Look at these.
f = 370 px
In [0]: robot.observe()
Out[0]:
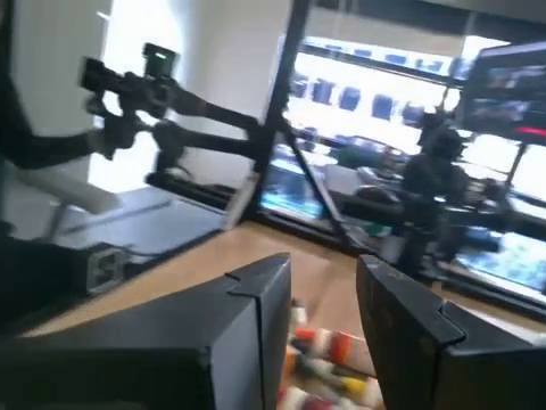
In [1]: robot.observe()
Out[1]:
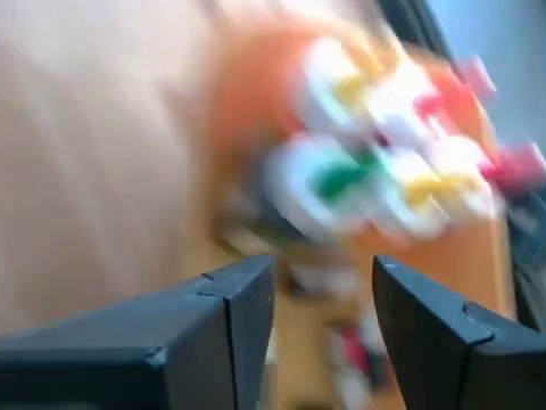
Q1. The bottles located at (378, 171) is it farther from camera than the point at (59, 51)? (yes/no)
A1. No.

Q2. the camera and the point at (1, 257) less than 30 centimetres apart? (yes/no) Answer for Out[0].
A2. No.

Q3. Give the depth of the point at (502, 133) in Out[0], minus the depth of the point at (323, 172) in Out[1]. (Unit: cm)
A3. 104.0 centimetres.

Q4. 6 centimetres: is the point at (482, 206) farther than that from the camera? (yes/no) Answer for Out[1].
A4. Yes.

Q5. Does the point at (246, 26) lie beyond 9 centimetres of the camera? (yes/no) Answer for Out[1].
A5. Yes.

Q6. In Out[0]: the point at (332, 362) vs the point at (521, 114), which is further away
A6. The point at (521, 114).

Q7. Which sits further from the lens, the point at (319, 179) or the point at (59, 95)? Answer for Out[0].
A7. The point at (59, 95).

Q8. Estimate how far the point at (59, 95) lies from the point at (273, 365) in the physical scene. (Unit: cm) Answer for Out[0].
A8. About 251.9 centimetres.

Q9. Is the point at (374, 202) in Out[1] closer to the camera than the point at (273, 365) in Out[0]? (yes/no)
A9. No.

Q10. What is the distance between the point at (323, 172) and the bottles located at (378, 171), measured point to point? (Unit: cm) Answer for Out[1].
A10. About 1.8 centimetres.

